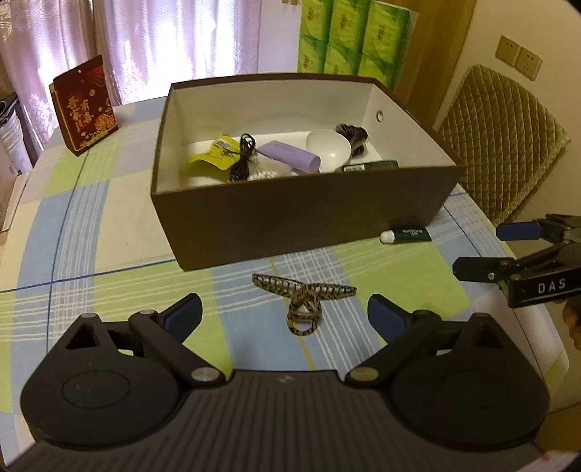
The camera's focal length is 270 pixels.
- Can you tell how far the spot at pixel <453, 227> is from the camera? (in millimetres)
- 363mm
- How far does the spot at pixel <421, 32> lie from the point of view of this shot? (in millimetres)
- 583mm
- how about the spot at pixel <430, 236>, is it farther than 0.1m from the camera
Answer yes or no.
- yes
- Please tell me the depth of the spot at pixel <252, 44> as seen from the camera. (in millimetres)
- 1173mm
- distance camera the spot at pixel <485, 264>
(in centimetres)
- 15.4cm
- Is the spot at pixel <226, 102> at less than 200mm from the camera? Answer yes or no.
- no
